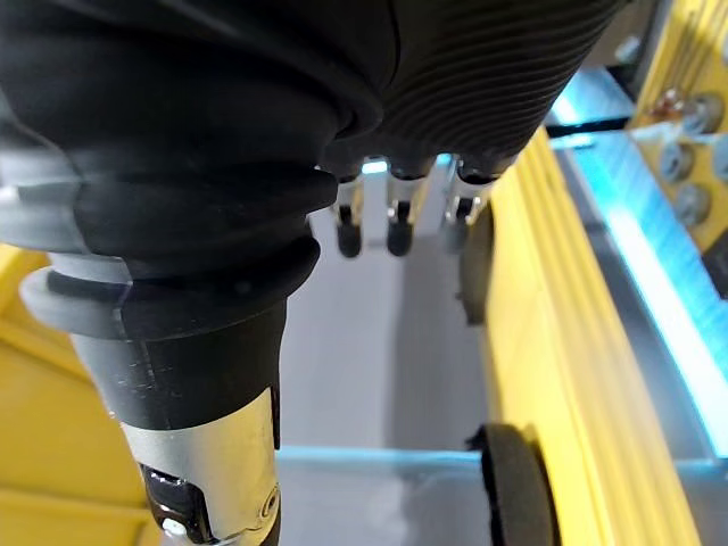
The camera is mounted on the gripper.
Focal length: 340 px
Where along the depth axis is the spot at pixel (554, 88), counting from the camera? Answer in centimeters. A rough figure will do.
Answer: About 8 cm.
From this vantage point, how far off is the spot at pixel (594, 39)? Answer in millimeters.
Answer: About 66 mm.
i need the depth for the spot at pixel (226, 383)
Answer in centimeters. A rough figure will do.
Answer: About 8 cm.
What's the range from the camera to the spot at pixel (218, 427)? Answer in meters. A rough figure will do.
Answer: About 0.08 m.
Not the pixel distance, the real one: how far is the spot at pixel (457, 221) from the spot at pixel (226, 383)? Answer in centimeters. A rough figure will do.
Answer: About 14 cm.
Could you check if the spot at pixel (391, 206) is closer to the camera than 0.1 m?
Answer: Nope.
